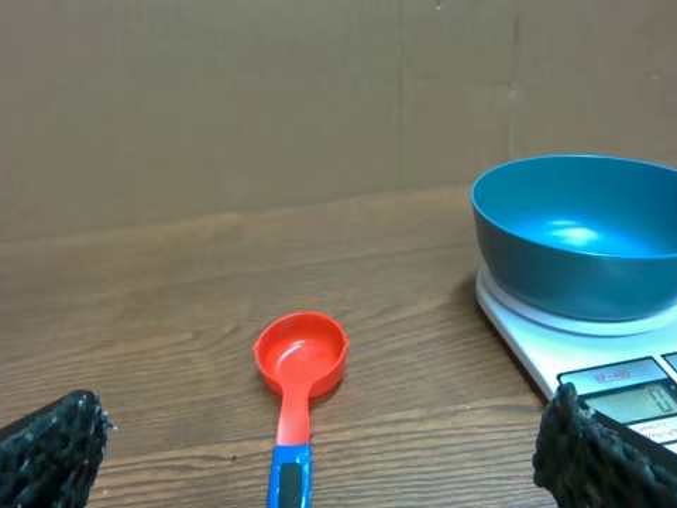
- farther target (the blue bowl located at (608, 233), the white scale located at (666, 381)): blue bowl
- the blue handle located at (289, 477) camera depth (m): 0.25
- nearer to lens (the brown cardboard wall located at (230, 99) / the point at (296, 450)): point at (296, 450)
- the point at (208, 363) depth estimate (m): 0.36
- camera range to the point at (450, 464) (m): 0.27
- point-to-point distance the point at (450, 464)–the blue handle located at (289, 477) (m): 0.09
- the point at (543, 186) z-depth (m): 0.40
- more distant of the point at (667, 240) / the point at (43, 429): point at (667, 240)
